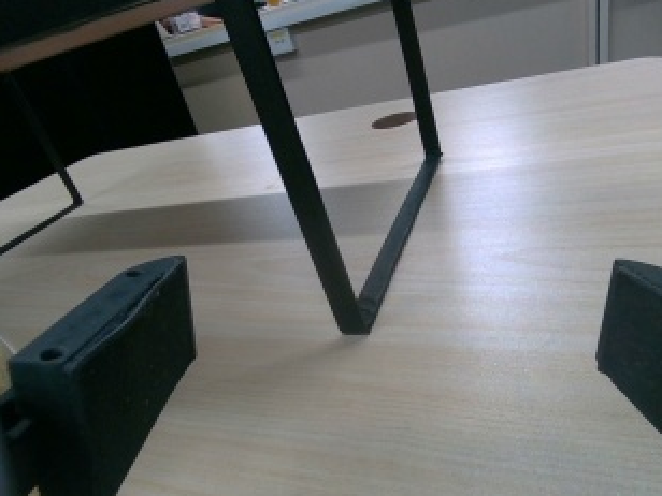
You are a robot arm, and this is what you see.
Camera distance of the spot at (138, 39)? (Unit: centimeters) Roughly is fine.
147 centimeters
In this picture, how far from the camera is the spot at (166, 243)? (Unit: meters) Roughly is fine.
0.44 meters
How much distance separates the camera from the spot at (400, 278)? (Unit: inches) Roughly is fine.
12 inches
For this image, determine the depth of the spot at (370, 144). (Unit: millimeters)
535 millimeters
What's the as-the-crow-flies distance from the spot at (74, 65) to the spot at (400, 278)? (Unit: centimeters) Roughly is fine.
131 centimeters
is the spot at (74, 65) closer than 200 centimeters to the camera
yes
